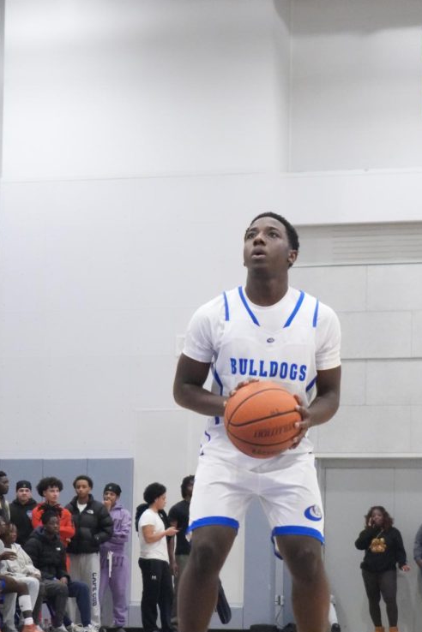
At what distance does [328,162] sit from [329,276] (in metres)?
1.78

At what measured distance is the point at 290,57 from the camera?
2207cm

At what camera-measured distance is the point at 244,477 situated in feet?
20.1

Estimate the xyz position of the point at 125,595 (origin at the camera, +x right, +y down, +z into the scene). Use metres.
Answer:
(-1.12, 3.69, 19.64)

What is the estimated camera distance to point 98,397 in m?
21.5

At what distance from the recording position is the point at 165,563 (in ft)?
57.8

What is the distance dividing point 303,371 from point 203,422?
15055 mm

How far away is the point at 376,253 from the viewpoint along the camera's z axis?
21041 mm

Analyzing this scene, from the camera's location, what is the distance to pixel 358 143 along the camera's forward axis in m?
21.5

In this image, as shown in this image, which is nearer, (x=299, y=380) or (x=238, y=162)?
(x=299, y=380)

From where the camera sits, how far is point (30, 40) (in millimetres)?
22434

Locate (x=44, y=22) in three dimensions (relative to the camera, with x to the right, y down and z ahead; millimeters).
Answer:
(-2524, -4445, 22394)

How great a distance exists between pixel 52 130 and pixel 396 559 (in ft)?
26.5

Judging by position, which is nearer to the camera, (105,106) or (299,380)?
(299,380)

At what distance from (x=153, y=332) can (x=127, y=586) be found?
11.8 feet

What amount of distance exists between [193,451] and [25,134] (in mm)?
5459

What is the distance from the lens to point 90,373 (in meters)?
21.5

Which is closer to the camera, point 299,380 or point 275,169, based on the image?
point 299,380

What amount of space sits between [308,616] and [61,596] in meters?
11.0

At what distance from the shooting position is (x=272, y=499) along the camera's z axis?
20.2 feet

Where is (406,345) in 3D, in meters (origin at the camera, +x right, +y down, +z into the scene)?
(2.72, 0.41, 20.62)
